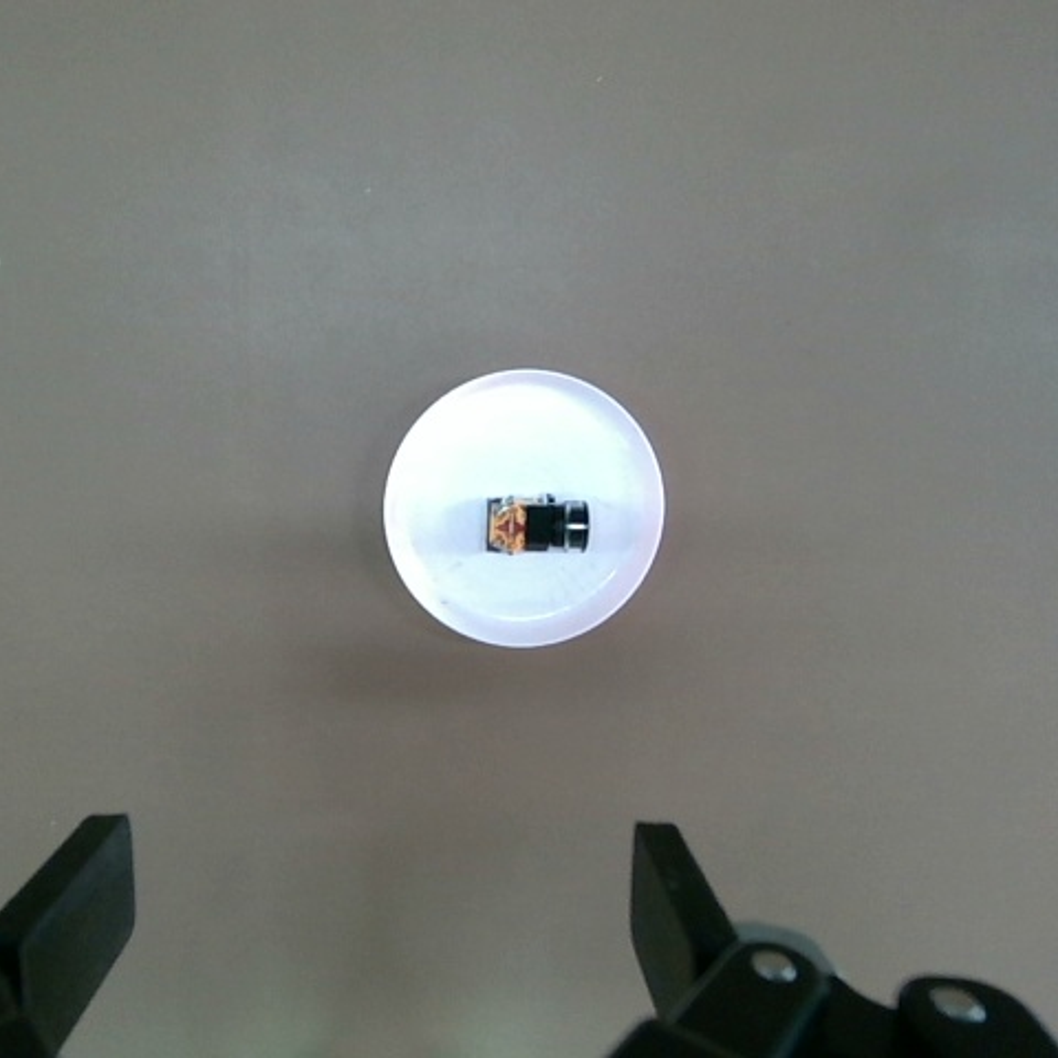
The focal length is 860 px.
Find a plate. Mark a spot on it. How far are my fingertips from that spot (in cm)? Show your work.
Where the fingertips would meet: at (389, 843), depth ≈ 16.4 cm
Plate: at (512, 430), depth ≈ 56.8 cm
Forward = object depth - fingertip depth = 56.8 - 16.4 = 40.4 cm
Right of the fingertips ≈ 5.5 cm
Down from the fingertips ≈ -12.7 cm
Total distance = sqrt(forward^2 + right^2 + down^2) = sqrt(40.4^2 + 5.5^2 + (-12.7)^2) = 42.7 cm
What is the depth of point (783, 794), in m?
0.62
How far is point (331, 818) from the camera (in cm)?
61.7
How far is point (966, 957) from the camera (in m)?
0.65
